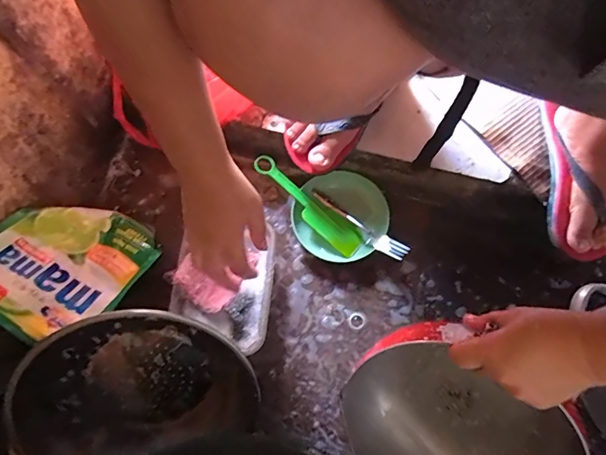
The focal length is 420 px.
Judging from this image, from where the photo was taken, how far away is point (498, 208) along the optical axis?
0.60 m

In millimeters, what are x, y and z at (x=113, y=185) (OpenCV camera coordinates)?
(-282, -64, 658)

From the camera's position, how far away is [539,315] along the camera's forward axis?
33.8 cm

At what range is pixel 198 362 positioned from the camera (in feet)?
1.68

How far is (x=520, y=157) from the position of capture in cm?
56.9

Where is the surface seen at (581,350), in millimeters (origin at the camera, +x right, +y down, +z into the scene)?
(208, 92, 296)

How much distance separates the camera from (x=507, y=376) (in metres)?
0.33

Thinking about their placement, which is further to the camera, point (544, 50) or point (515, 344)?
point (515, 344)

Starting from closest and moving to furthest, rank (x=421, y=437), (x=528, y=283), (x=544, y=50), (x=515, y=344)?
(x=544, y=50) → (x=515, y=344) → (x=421, y=437) → (x=528, y=283)

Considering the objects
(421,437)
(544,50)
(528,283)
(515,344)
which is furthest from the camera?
(528,283)

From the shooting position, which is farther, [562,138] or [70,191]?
[70,191]

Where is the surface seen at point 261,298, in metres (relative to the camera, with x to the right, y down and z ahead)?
(-0.051, 0.092, 0.550)

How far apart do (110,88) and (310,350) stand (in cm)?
46.4

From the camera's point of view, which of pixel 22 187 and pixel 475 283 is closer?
pixel 22 187

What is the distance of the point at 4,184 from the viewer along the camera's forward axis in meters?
0.49

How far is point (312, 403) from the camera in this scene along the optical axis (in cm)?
54.6

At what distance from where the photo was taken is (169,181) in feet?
2.14

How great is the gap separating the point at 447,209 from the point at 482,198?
5.5cm

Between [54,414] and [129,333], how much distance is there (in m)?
0.13

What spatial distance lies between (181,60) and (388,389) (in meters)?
0.43

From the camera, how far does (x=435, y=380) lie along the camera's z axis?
498 millimetres

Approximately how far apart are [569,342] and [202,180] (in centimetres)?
33.2

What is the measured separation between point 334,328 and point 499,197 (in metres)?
0.31
